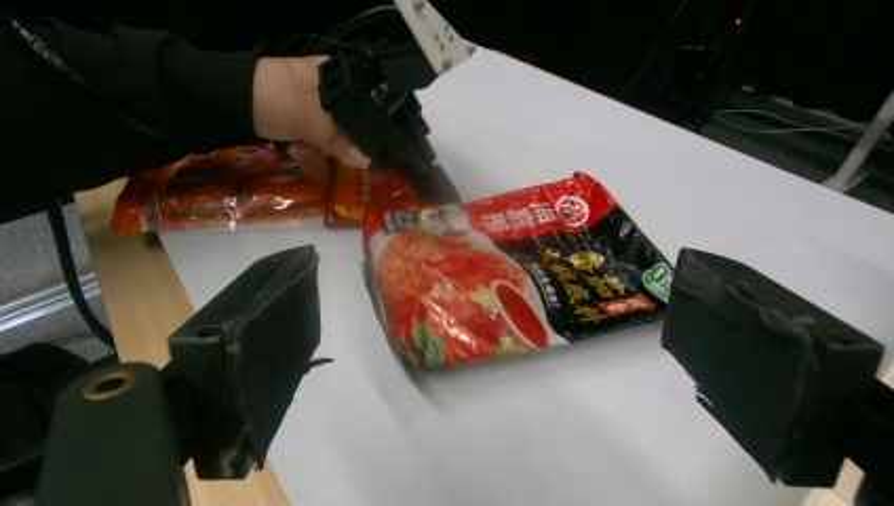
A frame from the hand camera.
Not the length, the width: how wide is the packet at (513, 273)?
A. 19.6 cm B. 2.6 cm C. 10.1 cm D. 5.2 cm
A
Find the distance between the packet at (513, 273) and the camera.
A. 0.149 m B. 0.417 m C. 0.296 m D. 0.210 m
C
